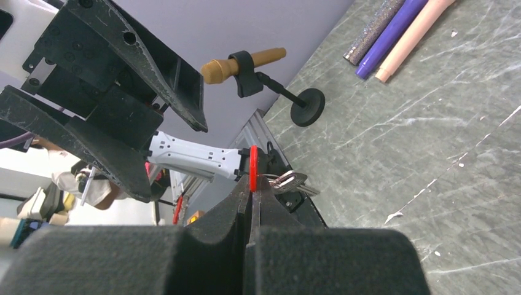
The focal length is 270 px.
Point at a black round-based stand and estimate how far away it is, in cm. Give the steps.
Location: (305, 115)
Opposite edges: (297, 125), (319, 89)
Size in the image = sqrt((319 - 297)^2 + (125 - 89)^2) = 42 px
True size: about 10.8 cm
Distance from the camera = focal length * true size / size in the image = 270 * 10.8 / 42 = 69.4 cm
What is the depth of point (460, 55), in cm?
47.7
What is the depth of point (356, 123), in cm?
59.7
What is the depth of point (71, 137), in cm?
18.5
